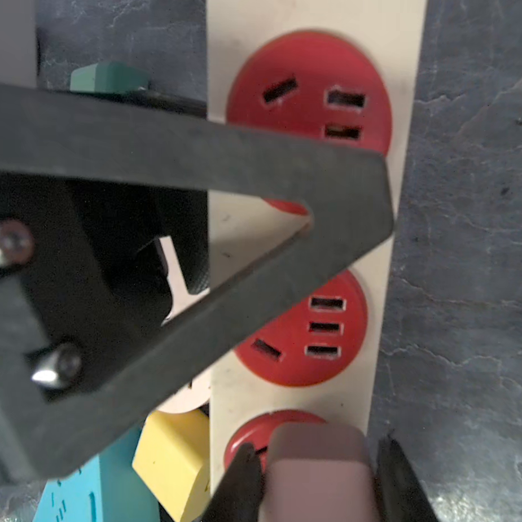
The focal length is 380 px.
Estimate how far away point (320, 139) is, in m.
0.078
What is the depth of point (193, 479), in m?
0.186
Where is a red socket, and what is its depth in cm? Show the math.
Position in the image: (307, 88)
Edges: (239, 71), (389, 101)
Span in the image = √((389 - 239)² + (101 - 71)²) = 153 px
Physical span ≈ 3.0 cm
Depth = focal length × physical span / span in the image = 380 × 3.0 / 153 = 7.5 cm
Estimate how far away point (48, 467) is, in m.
0.062
